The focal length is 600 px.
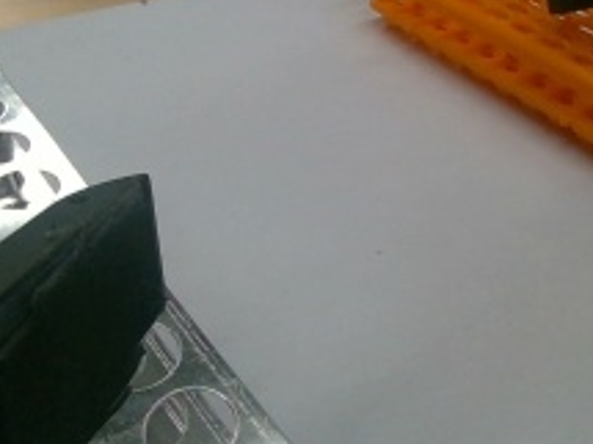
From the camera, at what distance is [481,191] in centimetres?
31.2

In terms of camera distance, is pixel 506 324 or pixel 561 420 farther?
pixel 506 324

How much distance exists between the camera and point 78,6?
0.479m

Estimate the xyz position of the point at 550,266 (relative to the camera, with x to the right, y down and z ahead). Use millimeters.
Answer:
(122, 22, 275)

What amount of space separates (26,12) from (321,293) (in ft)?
1.135

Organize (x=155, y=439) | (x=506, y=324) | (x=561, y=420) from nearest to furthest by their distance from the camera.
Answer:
(x=155, y=439)
(x=561, y=420)
(x=506, y=324)

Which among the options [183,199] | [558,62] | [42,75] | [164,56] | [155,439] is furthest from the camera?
[164,56]

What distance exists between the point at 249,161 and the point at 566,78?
0.189 m

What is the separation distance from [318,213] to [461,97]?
0.152 m

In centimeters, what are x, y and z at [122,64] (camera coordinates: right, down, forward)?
(-10.4, -9.7, 38.1)

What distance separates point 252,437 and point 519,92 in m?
0.300

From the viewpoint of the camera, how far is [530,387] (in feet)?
0.745

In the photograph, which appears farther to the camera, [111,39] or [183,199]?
[111,39]

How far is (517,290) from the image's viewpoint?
26.3cm

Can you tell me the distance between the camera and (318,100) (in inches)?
14.47

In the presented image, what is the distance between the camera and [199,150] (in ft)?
1.062

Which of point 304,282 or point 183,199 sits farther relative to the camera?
point 183,199

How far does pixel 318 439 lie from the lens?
0.690 feet

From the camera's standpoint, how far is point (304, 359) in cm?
23.3

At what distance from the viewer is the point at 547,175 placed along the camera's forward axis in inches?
12.83

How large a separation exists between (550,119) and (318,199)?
177 millimetres

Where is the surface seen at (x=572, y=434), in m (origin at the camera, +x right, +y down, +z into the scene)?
(0.102, 0.079, 0.213)
